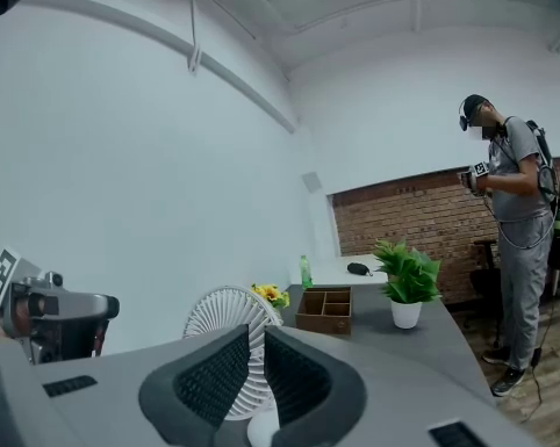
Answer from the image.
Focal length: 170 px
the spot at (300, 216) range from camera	163.5 centimeters
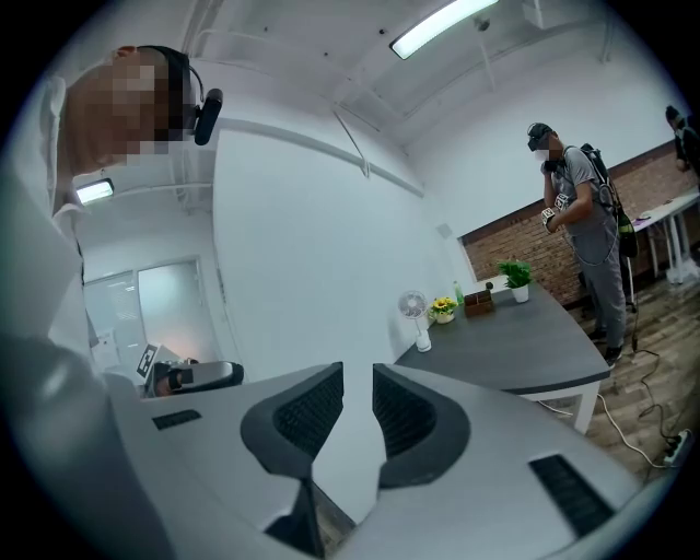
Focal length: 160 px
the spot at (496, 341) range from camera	60.8 centimeters
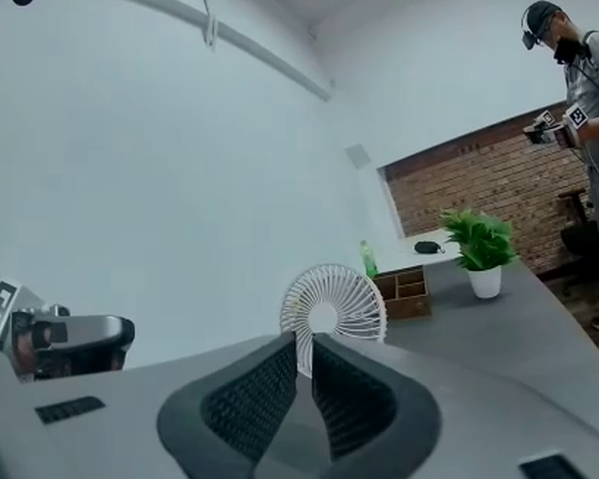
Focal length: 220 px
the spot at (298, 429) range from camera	37.6 centimeters
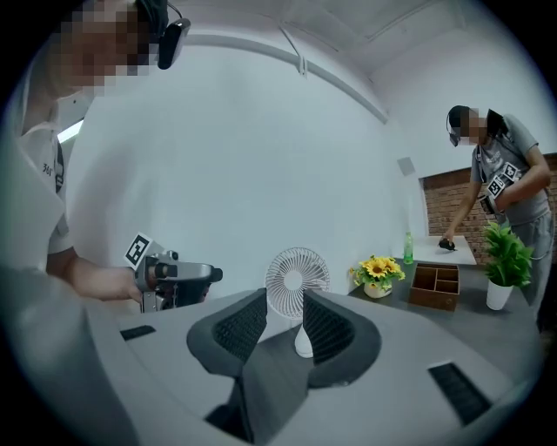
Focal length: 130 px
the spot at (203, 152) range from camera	35.0 centimeters
